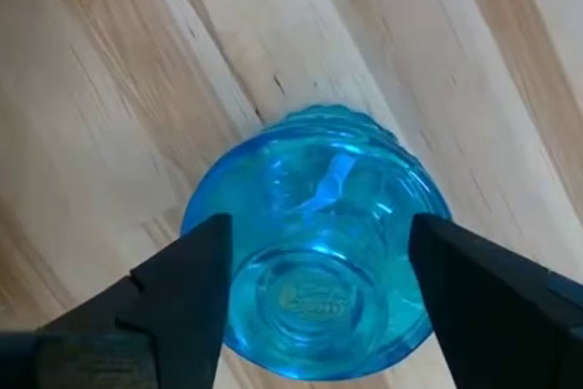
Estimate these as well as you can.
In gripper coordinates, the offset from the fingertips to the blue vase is 0.1 inches left, 0.3 inches up and 0.2 inches forward.
